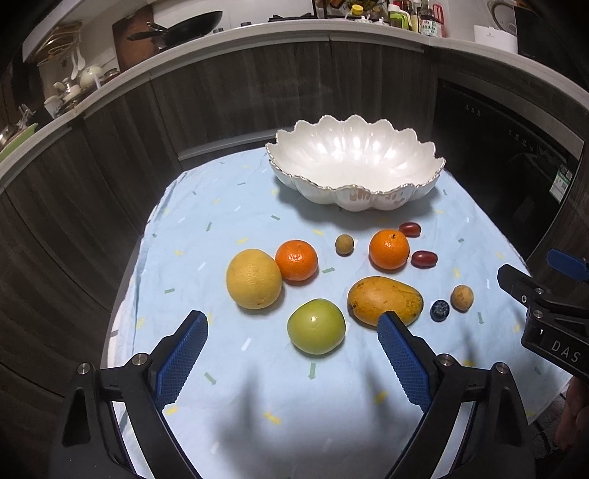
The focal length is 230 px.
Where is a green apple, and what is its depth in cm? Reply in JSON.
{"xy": [316, 325], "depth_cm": 16.6}
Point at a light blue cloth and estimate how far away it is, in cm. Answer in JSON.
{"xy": [257, 405], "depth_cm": 15.9}
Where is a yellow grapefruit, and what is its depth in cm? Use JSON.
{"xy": [254, 278], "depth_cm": 19.5}
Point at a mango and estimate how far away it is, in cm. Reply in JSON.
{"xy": [385, 300], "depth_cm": 18.0}
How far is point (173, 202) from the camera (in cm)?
36.9
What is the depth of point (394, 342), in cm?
8.7
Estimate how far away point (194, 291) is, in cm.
24.4
